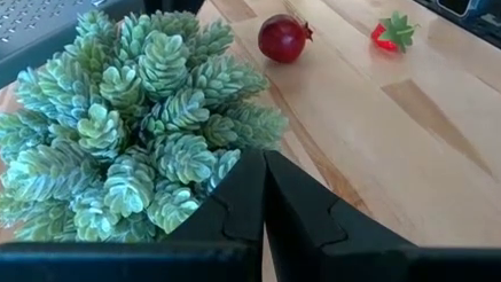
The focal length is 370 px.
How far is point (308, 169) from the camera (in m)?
0.292
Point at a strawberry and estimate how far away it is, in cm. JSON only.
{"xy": [392, 32], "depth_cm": 38.7}
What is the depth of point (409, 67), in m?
0.375
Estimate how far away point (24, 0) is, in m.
0.251
